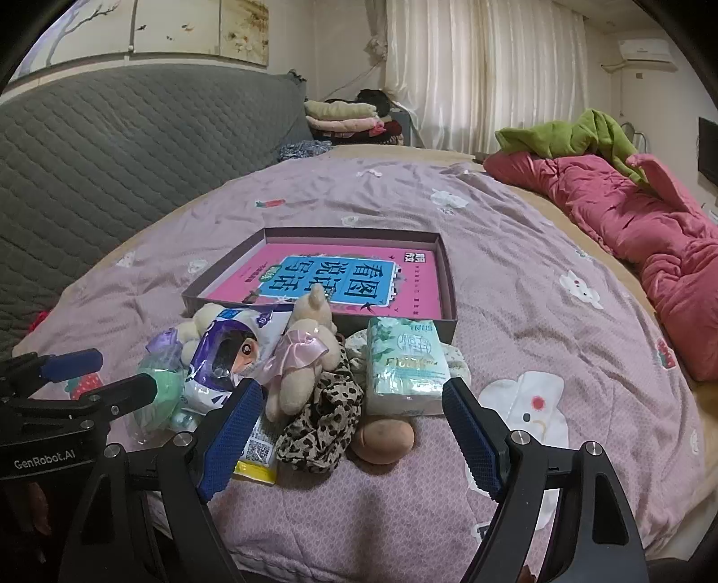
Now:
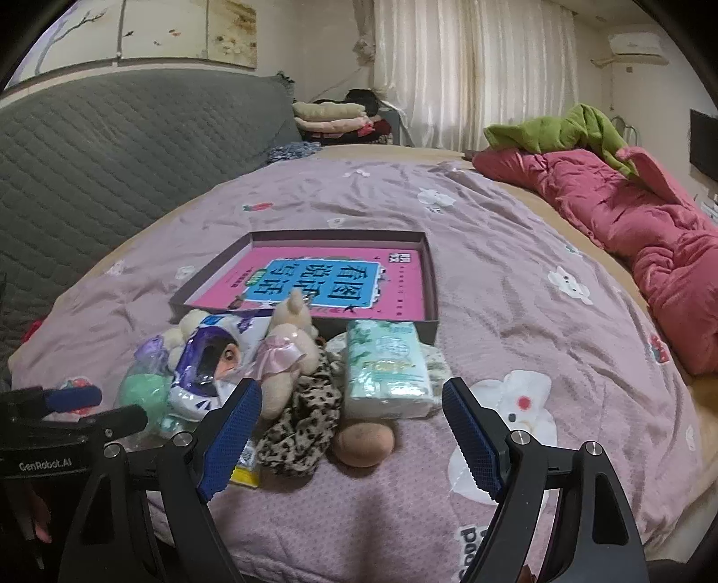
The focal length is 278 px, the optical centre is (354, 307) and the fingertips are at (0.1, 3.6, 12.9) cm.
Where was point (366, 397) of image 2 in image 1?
[391, 393]
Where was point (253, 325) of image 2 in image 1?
[273, 320]
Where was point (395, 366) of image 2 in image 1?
[418, 363]
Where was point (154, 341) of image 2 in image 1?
[167, 334]
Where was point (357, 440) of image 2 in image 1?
[378, 437]
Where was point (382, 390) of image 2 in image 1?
[405, 387]
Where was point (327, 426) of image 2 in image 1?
[349, 422]
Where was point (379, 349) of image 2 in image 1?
[402, 346]
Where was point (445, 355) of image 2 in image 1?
[463, 354]
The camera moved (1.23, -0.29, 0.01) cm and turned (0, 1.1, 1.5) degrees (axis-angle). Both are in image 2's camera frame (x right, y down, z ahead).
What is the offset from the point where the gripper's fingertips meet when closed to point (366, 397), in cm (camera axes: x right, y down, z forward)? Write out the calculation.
Match in image 1: (391, 393)
Lens distortion: small
Without the rotation = (391, 393) rotated by (0, -1.1, -1.5) degrees = (388, 392)
Disparity in x = 388 - 366 = 22 px
Pixels from centre = 388 - 354 = 34 px
Depth = (focal length · move right - pixels from centre · move ahead) / disparity = (278 · 1.23 - 34 · 0.01) / 22 = (341.94 - 0.34) / 22 = 341.6 / 22 = 15.5 cm
Right of the camera ≈ 0.7 cm
Down from the camera ≈ 5.2 cm
Offset = (right, down, depth) - fingertips = (0.7, 5.2, 15.5) - (0.1, 3.6, 12.9) = (0.6, 1.6, 2.6) cm
Would closing now pinch that exact spot? no
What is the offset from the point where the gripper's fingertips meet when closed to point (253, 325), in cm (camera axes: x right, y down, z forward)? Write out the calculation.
Match in image 1: (273, 320)
Lens distortion: too large to triangulate
Estimated depth ≈ 20.9 cm
Right of the camera ≈ -7.9 cm
Down from the camera ≈ 1.4 cm
Offset = (right, down, depth) - fingertips = (-7.9, 1.4, 20.9) - (0.1, 3.6, 12.9) = (-8.0, -2.2, 8.0) cm
Would closing now pinch that exact spot? no
